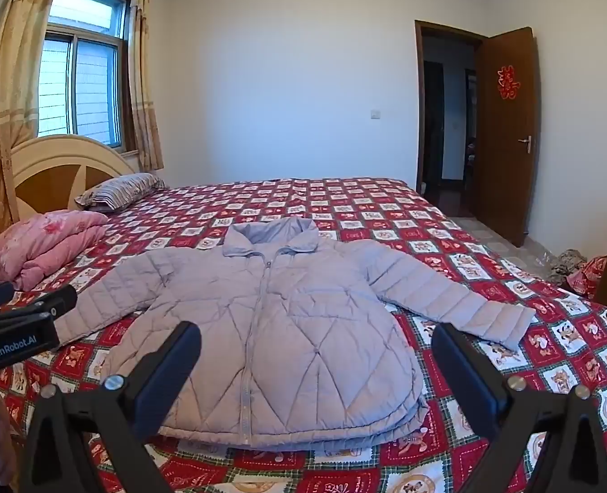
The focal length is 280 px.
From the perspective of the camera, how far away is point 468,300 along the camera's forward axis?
0.476 meters

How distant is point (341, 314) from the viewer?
1.392ft

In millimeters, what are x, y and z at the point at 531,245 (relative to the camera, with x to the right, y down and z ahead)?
(1986, -11, 1809)

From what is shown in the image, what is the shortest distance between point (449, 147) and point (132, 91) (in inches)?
168.60

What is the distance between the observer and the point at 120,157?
1.633m

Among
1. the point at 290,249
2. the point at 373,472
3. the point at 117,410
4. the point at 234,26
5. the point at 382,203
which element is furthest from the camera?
the point at 234,26

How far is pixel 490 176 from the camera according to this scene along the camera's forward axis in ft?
7.512

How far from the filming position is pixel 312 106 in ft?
7.392

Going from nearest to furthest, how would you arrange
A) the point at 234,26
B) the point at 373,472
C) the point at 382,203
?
the point at 373,472
the point at 382,203
the point at 234,26

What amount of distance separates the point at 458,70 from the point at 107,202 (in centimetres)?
476.3

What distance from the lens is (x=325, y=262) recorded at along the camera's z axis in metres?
0.577

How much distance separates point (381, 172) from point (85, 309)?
8.234 feet

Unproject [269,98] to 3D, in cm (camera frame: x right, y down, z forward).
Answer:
(-31.8, -131.7, 221.0)

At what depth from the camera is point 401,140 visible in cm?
236.3

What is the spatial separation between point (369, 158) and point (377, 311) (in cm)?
226.2

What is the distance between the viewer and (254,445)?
0.274m

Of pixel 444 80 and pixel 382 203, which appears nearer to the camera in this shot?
pixel 382 203

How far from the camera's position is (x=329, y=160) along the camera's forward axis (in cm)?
245.0

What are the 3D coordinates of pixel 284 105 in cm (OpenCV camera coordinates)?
(-17.6, -125.8, 224.3)

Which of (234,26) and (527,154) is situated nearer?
(527,154)

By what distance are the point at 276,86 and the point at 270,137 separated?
1.579 ft

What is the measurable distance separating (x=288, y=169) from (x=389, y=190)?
52.67 inches

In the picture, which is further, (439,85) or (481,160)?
(439,85)
